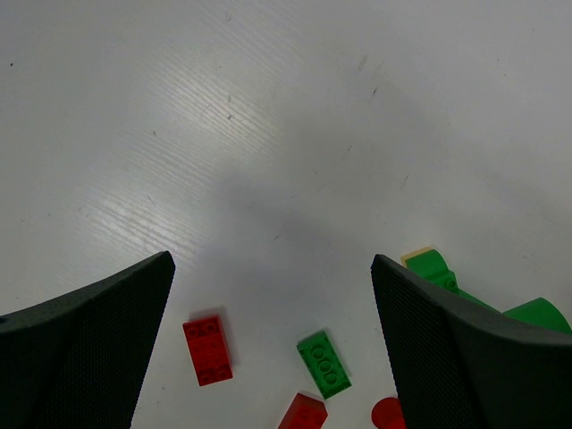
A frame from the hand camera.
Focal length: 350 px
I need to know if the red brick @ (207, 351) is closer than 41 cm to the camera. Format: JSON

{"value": true}

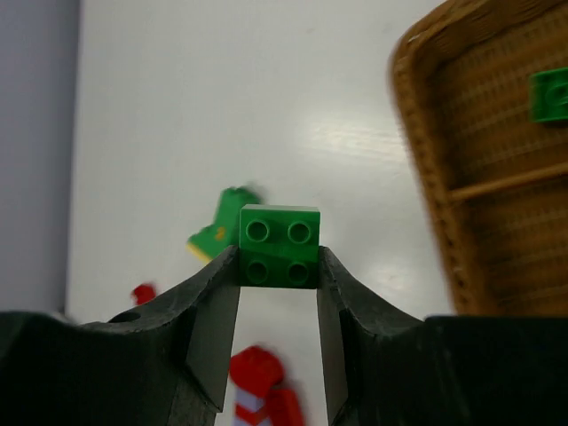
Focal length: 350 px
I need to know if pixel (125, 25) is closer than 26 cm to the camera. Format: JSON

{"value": false}

